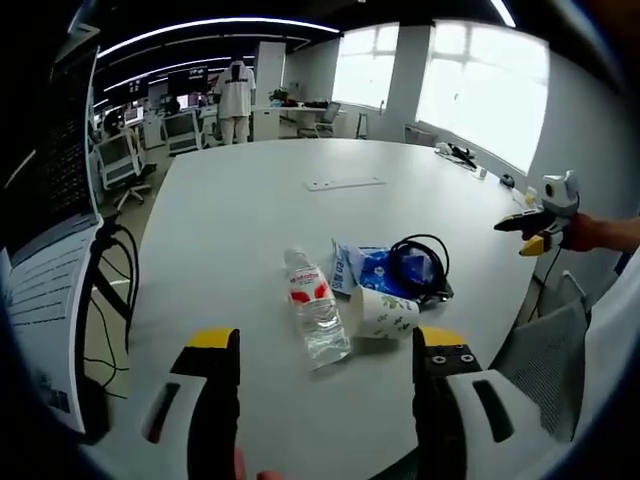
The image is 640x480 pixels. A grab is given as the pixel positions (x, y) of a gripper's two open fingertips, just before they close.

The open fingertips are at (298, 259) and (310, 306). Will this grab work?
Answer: No

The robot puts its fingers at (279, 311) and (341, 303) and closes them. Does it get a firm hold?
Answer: Yes

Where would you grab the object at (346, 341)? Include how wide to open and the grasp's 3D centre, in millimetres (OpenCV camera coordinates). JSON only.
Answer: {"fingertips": [[278, 290], [342, 302]], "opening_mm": 88, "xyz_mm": [-22, 78, 272]}

